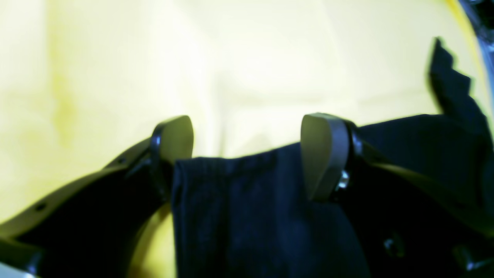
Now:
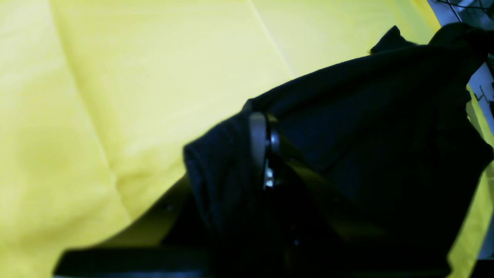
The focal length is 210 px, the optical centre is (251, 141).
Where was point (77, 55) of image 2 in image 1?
out of view
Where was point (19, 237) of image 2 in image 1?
out of view
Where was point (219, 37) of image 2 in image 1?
out of view
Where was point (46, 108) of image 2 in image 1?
out of view
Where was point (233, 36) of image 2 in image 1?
out of view
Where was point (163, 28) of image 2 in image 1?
out of view
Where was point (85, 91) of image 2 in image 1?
out of view
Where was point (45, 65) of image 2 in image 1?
out of view
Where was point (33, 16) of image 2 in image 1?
out of view
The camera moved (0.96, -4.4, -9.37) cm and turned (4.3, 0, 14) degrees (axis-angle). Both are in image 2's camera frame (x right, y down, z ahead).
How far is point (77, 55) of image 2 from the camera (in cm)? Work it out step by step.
Same point in image 1: out of view, so can't triangulate
Estimated depth ≈ 17.1 cm
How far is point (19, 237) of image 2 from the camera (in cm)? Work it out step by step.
Same point in image 1: out of view, so can't triangulate
Estimated depth ≈ 12.5 cm
